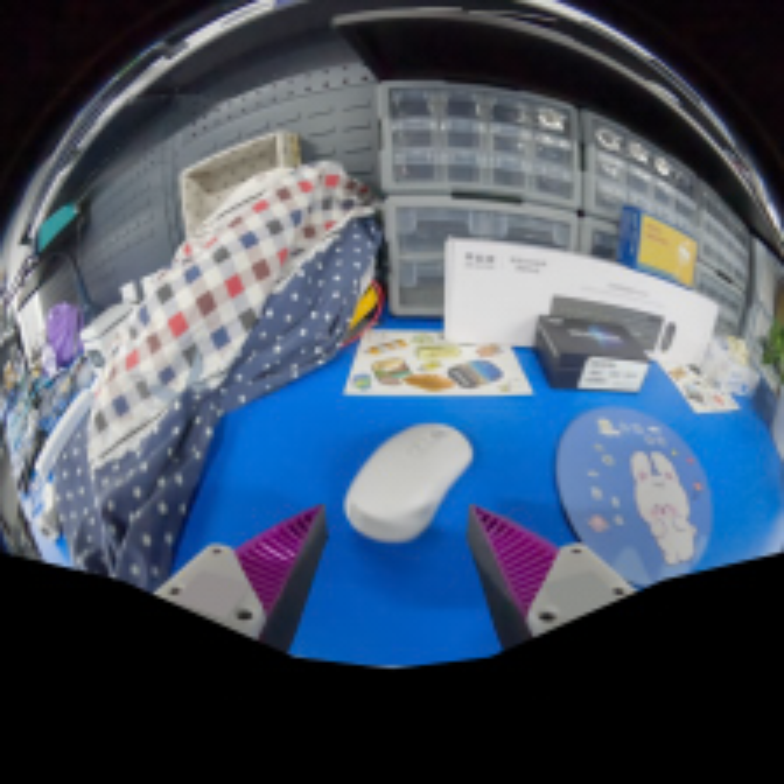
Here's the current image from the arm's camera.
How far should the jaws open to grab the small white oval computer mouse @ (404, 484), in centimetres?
6.0 cm
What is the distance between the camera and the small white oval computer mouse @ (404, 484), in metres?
0.209 m
